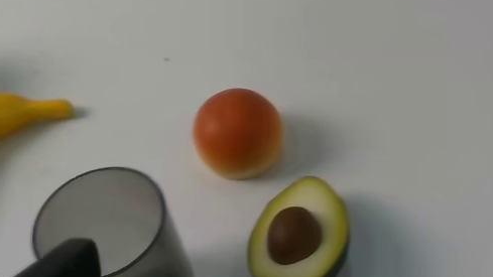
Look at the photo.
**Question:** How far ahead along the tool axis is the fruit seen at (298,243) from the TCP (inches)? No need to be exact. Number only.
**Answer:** 8

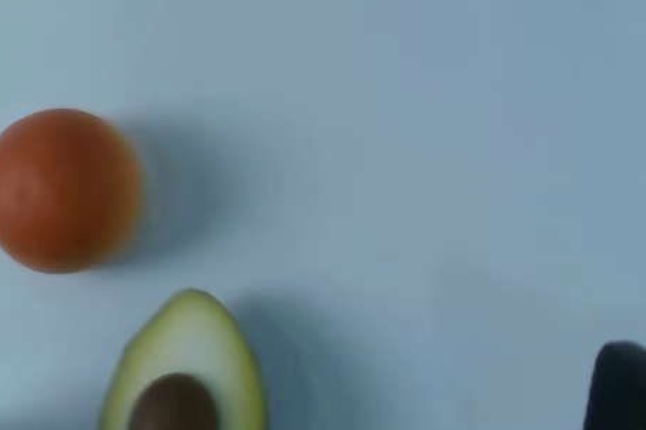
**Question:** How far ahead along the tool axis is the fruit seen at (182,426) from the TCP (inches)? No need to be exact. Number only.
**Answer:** 6

